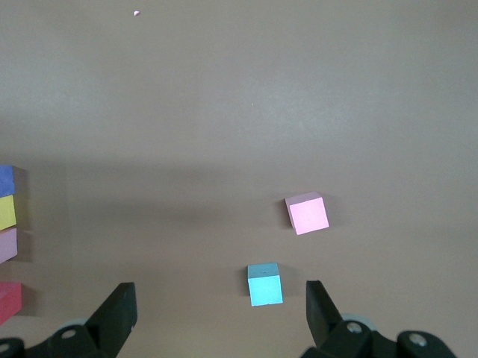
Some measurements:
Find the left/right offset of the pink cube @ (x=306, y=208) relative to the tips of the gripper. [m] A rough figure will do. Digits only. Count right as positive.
0.14

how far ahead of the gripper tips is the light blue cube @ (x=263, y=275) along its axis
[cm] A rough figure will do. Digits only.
38

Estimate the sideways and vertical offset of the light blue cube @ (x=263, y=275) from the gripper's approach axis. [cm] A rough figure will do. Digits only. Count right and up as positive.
(6, -17)

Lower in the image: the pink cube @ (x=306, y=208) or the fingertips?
the fingertips

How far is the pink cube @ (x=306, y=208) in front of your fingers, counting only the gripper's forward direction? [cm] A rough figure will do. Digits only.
36

